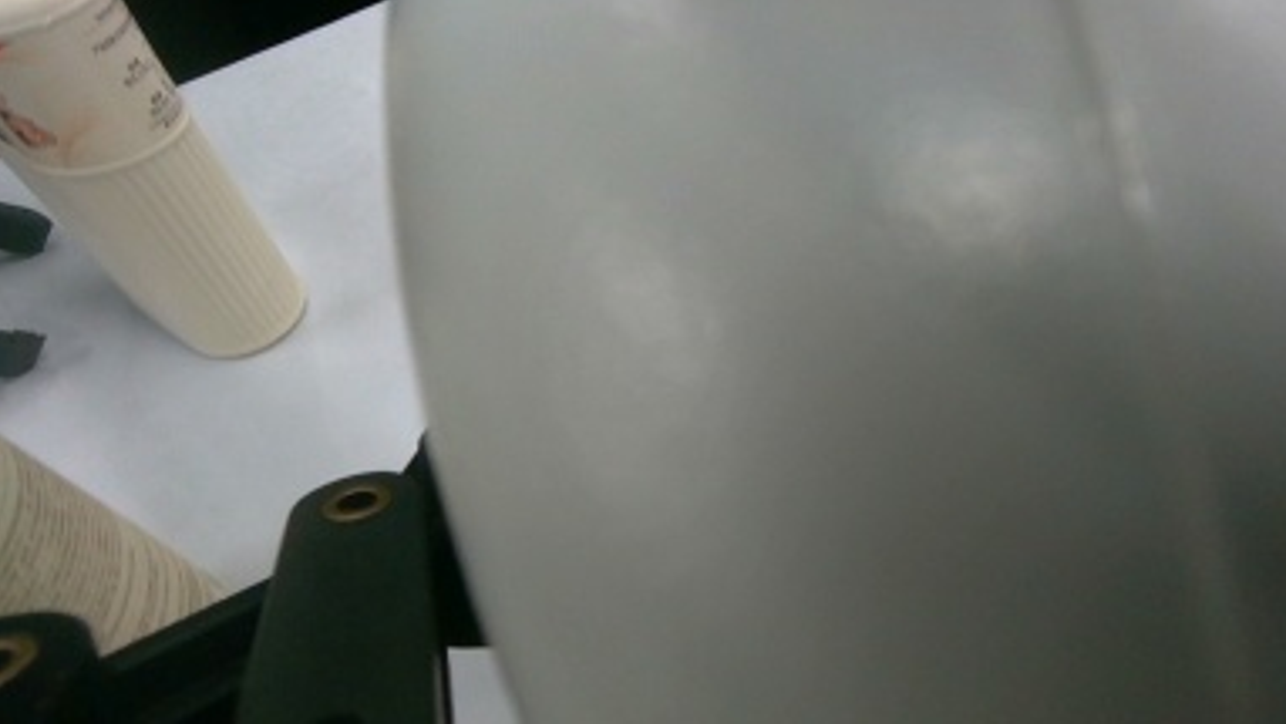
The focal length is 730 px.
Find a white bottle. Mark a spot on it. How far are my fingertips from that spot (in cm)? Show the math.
Where the fingertips would meet: at (763, 361), depth ≈ 11.2 cm
White bottle: at (99, 139), depth ≈ 24.7 cm
Forward = object depth - fingertip depth = 24.7 - 11.2 = 13.5 cm
Right of the fingertips ≈ -21.5 cm
Down from the fingertips ≈ -6.8 cm
Straight-line distance = sqrt(forward^2 + right^2 + down^2) = sqrt(13.5^2 + (-21.5)^2 + (-6.8)^2) = 26.3 cm
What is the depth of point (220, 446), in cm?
31.4
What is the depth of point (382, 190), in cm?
41.4
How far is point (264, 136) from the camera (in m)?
0.44
